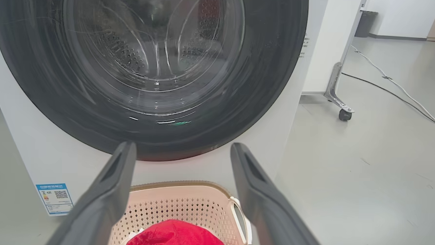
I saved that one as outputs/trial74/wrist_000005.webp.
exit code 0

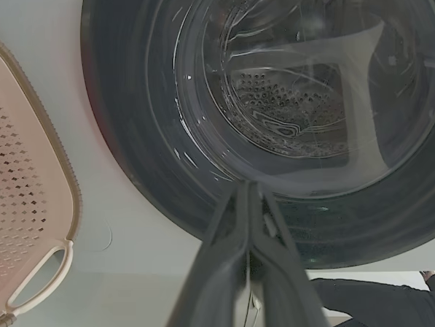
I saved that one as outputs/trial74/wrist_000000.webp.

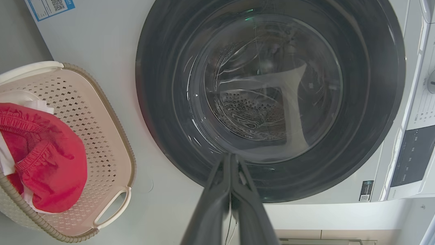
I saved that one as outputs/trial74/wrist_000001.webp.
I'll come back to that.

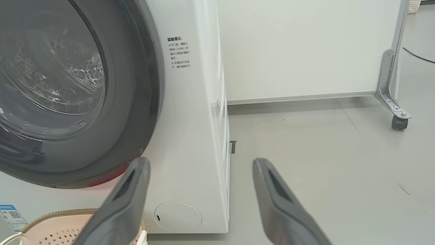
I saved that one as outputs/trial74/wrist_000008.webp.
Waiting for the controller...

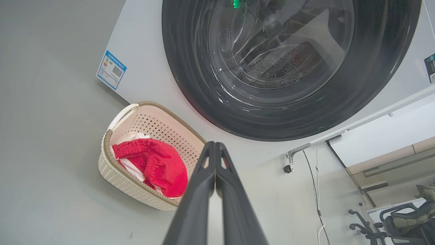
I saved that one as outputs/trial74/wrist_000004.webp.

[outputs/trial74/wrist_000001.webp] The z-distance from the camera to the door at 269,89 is 0.40 m.
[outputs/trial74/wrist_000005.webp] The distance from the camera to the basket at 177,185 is 0.51 m.
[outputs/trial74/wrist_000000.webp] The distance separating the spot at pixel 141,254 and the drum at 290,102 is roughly 0.30 m.
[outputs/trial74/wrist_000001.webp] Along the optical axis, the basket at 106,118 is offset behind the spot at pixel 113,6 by 0.07 m.
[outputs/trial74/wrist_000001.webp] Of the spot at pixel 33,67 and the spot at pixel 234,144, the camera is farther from the spot at pixel 234,144.
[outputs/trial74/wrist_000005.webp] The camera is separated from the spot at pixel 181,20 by 0.40 m.
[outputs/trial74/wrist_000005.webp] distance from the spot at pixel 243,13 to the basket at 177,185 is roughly 0.36 m
